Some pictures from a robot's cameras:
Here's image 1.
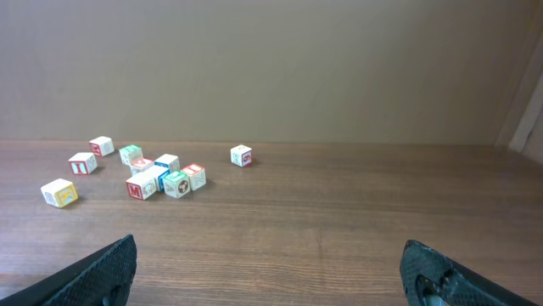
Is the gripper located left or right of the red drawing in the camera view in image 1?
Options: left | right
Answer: right
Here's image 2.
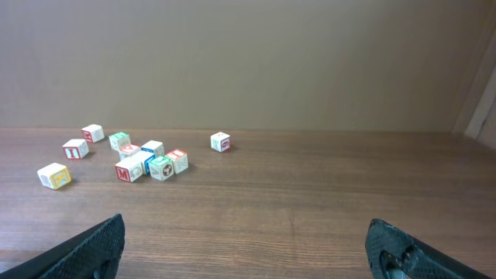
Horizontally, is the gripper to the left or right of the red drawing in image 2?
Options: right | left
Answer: right
